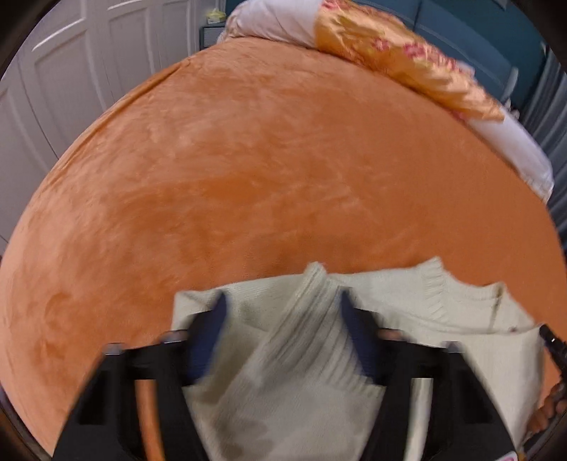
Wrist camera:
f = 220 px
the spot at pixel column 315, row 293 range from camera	14.4 centimetres
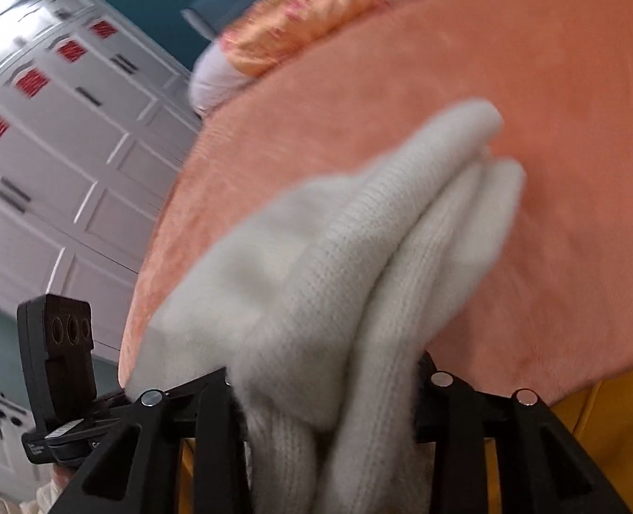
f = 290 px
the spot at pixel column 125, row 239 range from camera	123.3 centimetres
